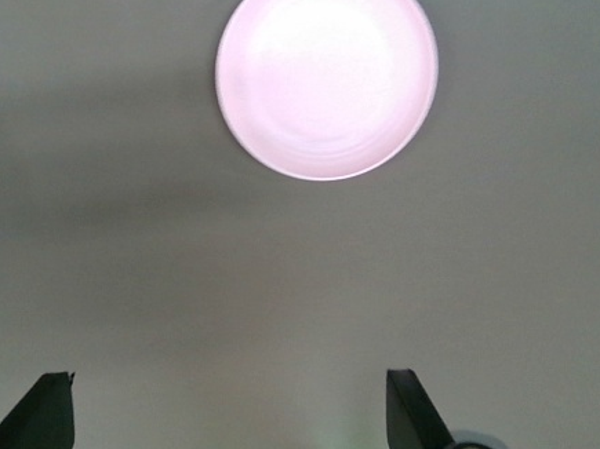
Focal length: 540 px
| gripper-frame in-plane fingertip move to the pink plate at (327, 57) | right 7.1 centimeters and up 14.0 centimeters |
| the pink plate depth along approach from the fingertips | 34.2 centimeters |
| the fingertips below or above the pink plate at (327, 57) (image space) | below |
